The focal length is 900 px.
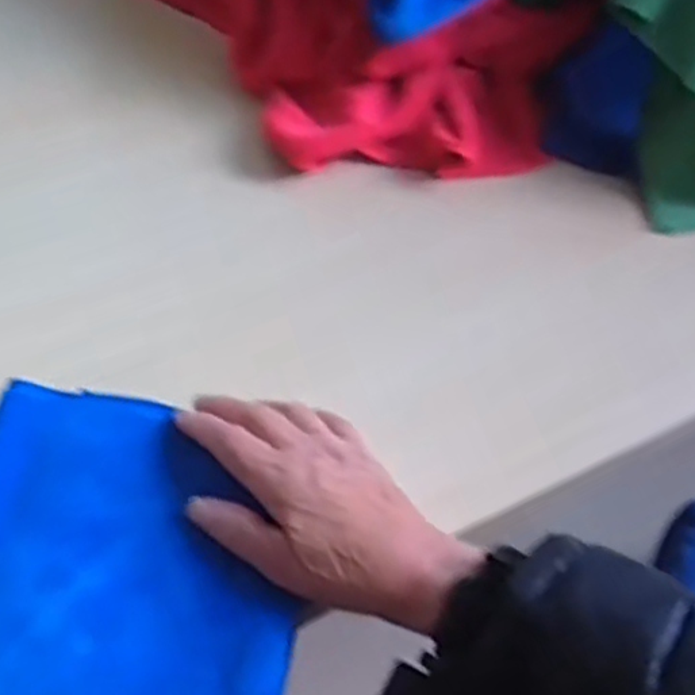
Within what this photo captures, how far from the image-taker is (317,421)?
45.9 centimetres

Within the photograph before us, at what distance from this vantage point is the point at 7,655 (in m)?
0.390

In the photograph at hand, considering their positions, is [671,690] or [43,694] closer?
[671,690]

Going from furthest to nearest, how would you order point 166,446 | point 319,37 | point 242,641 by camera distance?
point 319,37 → point 166,446 → point 242,641

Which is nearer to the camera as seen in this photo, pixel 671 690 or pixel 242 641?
pixel 671 690

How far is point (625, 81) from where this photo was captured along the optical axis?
62.3cm

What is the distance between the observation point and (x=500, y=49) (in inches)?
26.72

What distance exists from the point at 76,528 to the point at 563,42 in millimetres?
474

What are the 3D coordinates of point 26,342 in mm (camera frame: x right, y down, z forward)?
(-254, -3, 719)

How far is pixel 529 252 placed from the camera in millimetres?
942

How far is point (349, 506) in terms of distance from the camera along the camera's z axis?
15.82 inches

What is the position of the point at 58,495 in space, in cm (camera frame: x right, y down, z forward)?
(-13.9, 7.2, 43.6)

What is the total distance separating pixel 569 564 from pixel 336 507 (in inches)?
4.14

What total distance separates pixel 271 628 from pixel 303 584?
29 mm

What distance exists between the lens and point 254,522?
415 millimetres

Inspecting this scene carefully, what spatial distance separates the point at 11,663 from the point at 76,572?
47 millimetres

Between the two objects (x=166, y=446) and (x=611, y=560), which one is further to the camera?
(x=166, y=446)

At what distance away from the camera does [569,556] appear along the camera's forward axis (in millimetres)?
363

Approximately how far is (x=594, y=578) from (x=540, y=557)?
0.024 metres

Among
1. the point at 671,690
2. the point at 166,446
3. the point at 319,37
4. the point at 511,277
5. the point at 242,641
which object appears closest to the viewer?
the point at 671,690

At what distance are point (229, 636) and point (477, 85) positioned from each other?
44.9 cm

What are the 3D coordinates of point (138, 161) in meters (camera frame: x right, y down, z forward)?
(-0.159, -0.141, 0.696)

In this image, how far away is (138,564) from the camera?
41.6 centimetres
